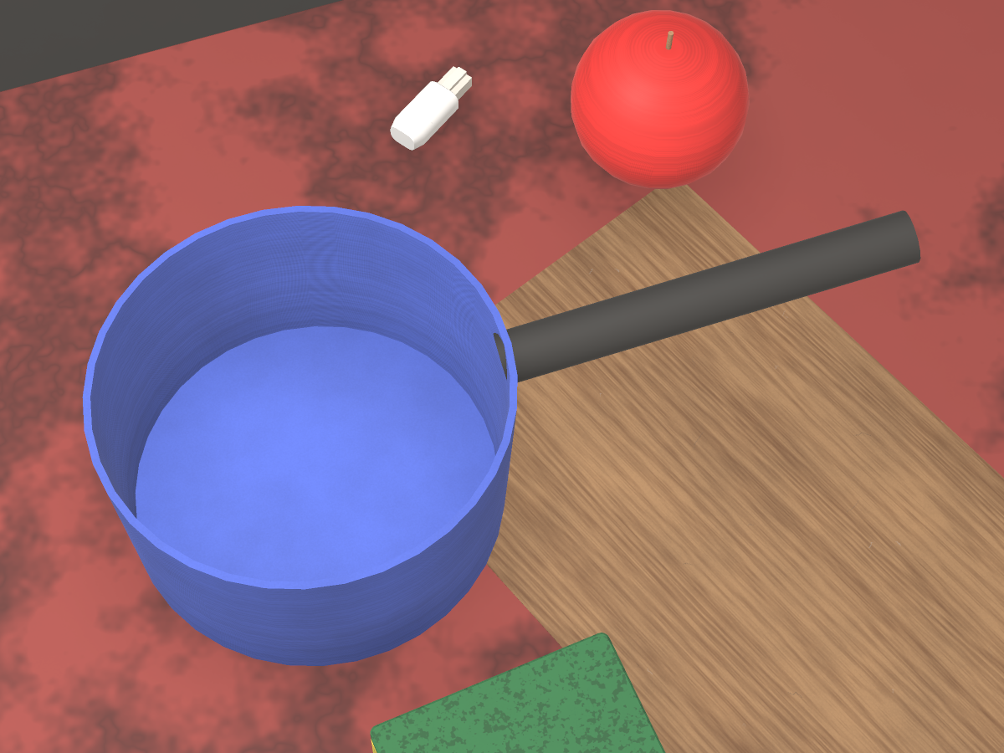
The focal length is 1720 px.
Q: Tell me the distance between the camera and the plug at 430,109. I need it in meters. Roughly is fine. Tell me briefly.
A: 0.84 m, roughly.
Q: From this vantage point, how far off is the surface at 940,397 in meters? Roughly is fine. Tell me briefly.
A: Somewhere near 0.79 m.
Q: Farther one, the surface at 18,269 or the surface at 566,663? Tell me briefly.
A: Farther: the surface at 18,269
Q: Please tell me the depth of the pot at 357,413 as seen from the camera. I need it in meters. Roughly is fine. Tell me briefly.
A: Estimated at 0.77 m.
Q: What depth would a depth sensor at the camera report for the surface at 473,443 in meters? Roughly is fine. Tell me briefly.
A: 0.76 m or so.
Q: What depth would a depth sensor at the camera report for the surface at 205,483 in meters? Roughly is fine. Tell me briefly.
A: Close to 0.75 m.
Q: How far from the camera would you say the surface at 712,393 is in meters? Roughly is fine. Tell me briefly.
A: It's roughly 0.78 m from the lens.
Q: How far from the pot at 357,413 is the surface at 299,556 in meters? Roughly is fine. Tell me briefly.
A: It comes to 0.07 m.
